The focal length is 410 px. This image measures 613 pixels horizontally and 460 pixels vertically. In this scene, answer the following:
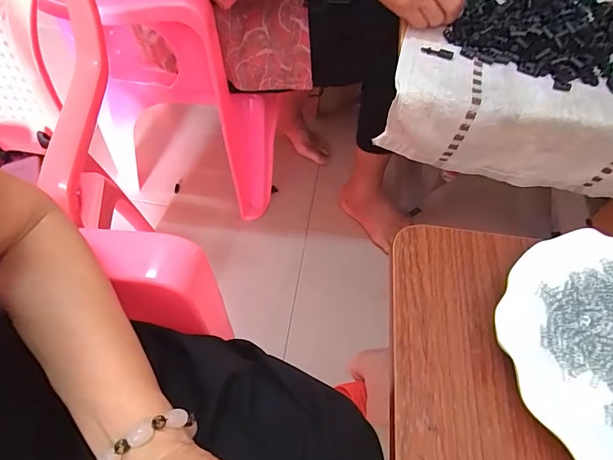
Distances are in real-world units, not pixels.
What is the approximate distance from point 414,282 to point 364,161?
649 millimetres

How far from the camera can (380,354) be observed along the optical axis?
758mm

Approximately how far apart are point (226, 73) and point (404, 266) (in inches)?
18.62

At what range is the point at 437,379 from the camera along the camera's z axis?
0.282 meters

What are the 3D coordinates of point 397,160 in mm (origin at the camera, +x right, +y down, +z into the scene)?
(205, -158, 931)

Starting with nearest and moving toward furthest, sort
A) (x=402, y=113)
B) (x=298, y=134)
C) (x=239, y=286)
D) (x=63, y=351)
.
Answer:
(x=63, y=351)
(x=402, y=113)
(x=239, y=286)
(x=298, y=134)

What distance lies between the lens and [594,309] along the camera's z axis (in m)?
0.305

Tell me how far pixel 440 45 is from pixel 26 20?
0.516 metres

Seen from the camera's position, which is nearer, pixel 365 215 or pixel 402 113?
pixel 402 113

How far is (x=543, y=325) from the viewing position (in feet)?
0.964

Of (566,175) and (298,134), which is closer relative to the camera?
(566,175)

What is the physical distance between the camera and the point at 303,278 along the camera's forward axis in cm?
91.7

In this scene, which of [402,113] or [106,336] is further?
[402,113]

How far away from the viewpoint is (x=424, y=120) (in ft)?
1.633

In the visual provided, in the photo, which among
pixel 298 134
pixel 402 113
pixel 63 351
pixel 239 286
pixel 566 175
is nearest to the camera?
pixel 63 351

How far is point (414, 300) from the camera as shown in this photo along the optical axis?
1.024ft

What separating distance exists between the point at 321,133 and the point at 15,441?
3.296ft

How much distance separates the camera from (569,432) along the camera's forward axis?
25.4 centimetres

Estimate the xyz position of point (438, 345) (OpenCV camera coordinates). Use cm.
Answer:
(9.4, 8.2, 29.4)

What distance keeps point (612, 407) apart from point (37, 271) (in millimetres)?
394

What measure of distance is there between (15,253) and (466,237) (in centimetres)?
33.7

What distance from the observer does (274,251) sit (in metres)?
0.924

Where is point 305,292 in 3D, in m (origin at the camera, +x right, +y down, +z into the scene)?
(-0.003, 0.139, 0.910)
